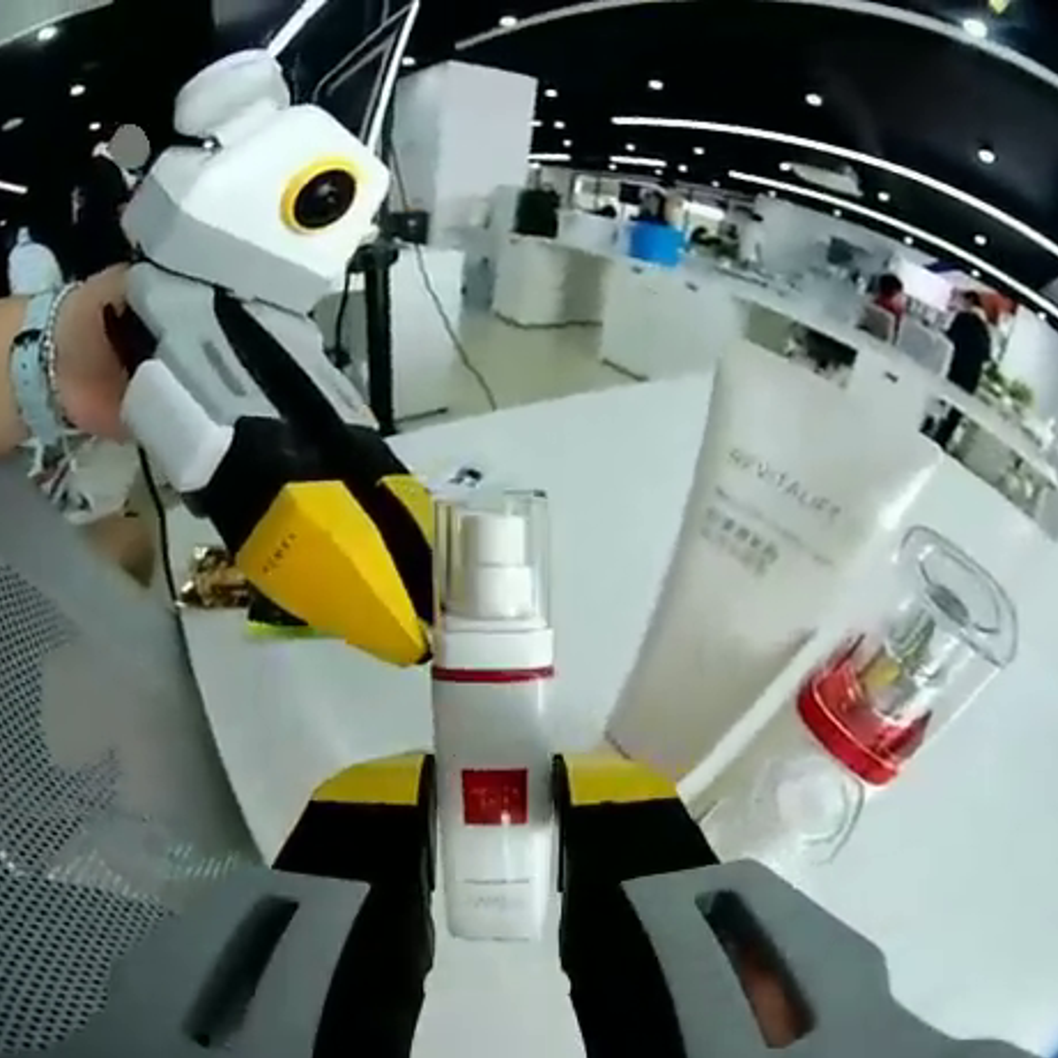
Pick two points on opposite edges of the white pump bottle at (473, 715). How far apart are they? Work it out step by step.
Physical span ≈ 2.6 cm
Edge pixels: (433, 716), (548, 714)
Apparent span = sqrt((548 - 433)^2 + (716 - 714)^2) = 115 px
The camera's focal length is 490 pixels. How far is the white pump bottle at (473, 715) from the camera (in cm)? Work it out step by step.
Depth = focal length * physical span / apparent span = 490 * 2.6 / 115 = 11.1 cm
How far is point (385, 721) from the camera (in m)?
0.220
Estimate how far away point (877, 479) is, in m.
0.083
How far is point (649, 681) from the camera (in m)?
0.154
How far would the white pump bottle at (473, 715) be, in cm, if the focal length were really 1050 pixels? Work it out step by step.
Depth = focal length * physical span / apparent span = 1050 * 2.6 / 115 = 23.7 cm
